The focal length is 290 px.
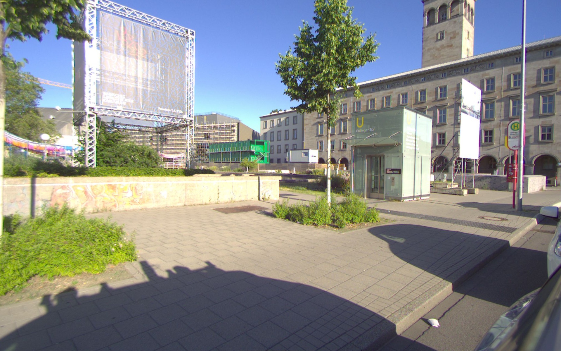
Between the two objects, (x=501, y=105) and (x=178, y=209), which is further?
(x=501, y=105)

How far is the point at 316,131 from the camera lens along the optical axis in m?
75.4

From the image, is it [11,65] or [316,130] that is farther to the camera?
[316,130]

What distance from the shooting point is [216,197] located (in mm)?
10210

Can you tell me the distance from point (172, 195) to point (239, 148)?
71.4m

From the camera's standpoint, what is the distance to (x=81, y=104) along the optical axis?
14523 millimetres

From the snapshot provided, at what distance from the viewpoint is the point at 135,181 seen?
8.45 meters

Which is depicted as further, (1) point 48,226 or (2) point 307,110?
(2) point 307,110

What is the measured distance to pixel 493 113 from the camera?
5211 cm

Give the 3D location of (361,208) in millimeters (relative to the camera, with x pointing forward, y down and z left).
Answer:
(7766, 946, -2275)

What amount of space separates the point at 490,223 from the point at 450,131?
169ft

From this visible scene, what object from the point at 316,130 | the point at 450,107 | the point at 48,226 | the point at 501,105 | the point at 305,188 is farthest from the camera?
the point at 316,130

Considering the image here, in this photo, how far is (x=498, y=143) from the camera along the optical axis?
1845 inches

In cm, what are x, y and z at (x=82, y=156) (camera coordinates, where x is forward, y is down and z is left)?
(1566, -82, 1050)

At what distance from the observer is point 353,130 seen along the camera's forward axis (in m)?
15.2

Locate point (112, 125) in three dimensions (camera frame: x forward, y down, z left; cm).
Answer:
(1599, -248, 905)

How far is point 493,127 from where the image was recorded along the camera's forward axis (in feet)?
156

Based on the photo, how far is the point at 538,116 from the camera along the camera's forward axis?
4327 cm

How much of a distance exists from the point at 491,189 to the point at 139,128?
26.8 meters

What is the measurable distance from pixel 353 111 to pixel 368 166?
286 centimetres

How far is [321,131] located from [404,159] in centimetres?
6375

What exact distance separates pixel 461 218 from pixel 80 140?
17.1m

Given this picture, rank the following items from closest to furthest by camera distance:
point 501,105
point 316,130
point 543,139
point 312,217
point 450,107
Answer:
point 312,217
point 543,139
point 501,105
point 450,107
point 316,130
